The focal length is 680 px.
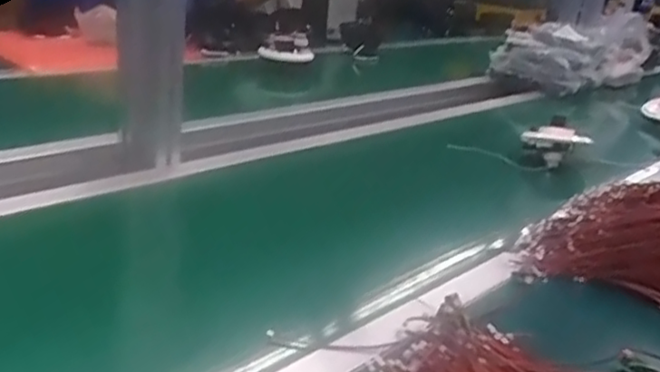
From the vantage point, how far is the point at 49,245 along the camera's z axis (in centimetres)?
108.6

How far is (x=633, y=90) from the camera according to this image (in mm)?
1946

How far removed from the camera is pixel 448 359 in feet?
1.937

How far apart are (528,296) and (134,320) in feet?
2.245

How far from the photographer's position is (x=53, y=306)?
1.114m

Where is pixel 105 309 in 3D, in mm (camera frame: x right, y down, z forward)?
(-376, 207, 1135)

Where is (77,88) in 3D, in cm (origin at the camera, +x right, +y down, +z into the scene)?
(-46.5, -17.9, 124.9)

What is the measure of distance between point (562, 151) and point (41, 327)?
3.013 feet

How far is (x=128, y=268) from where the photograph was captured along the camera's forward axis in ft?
3.660

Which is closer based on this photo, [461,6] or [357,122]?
[357,122]

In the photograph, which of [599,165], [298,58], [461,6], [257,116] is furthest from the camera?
[461,6]

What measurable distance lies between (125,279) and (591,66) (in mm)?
1176

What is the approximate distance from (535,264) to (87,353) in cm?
76.5

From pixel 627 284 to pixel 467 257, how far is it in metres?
0.180

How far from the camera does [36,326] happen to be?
111.5 cm

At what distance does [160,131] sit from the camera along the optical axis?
951 millimetres

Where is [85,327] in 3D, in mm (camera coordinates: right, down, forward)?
(-409, 236, 1137)

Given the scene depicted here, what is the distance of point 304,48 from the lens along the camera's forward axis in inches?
62.34

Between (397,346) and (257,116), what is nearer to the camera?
(397,346)

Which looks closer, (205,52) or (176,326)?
(176,326)

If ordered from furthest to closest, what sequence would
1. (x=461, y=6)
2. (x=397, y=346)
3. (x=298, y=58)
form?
(x=461, y=6)
(x=298, y=58)
(x=397, y=346)

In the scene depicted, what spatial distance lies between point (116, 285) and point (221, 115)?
2.420 ft

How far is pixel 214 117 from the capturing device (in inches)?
69.75
